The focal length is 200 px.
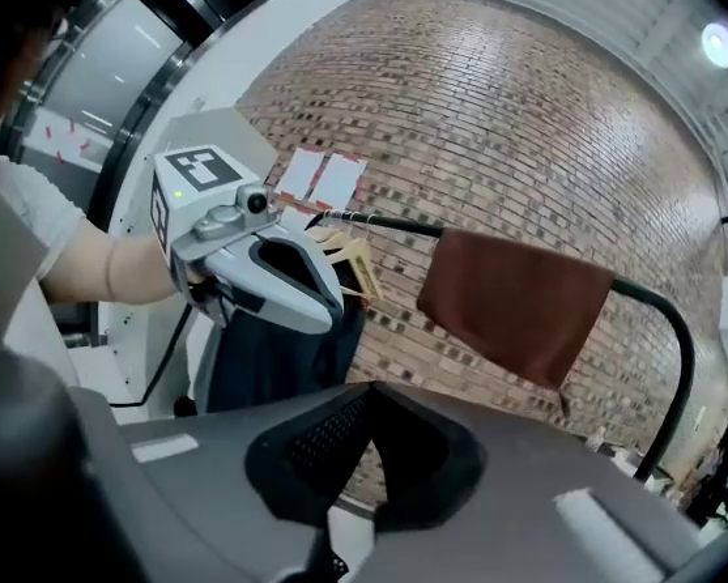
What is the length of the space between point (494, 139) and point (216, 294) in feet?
4.127

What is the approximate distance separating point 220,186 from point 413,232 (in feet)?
1.200

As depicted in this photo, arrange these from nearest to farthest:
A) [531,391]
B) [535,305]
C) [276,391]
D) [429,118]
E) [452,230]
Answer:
[535,305] → [452,230] → [276,391] → [531,391] → [429,118]

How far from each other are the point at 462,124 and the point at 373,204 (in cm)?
66.4

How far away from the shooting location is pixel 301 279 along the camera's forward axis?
0.543 feet

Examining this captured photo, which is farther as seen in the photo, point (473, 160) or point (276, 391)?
point (473, 160)

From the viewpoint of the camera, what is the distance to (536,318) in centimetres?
21.9

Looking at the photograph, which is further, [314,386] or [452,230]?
[314,386]

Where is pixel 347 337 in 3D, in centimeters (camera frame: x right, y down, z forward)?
(-6.0, 16.1, 67.5)

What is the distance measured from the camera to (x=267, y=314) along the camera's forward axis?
0.137 meters

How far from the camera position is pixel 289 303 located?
128mm

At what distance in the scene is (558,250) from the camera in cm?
67.3

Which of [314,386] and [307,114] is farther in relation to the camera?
[307,114]

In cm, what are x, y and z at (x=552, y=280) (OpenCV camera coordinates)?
(26.6, -1.5, 21.2)

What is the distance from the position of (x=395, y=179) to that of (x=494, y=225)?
506 millimetres

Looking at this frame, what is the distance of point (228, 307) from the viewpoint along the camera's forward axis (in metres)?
0.171

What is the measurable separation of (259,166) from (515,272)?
49.51 inches

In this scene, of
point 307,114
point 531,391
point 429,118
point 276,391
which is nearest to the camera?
point 276,391

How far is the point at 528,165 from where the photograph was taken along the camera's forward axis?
0.697m

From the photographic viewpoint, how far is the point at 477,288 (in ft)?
0.928

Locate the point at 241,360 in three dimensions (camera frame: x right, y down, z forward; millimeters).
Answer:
(-277, 154, 397)

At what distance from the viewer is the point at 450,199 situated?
79.5cm

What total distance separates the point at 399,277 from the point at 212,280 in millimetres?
757
